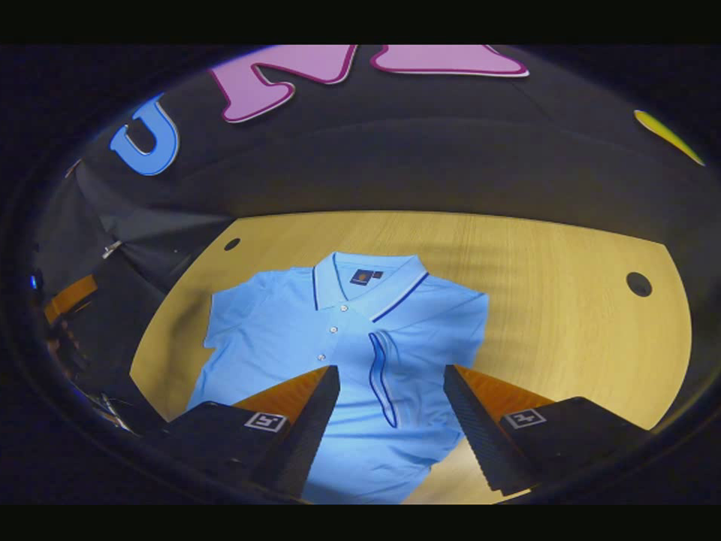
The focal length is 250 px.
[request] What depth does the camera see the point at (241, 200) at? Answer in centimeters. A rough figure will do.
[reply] Approximately 53 centimeters.
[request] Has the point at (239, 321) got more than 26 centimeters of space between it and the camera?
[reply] Yes.
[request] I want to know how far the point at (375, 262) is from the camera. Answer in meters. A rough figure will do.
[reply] Depth: 0.33 meters.
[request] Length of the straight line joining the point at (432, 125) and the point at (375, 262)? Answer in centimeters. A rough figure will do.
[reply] approx 22 centimeters
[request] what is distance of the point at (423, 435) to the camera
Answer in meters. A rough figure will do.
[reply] Looks like 0.16 meters.
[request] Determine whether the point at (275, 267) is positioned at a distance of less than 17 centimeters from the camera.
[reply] No.
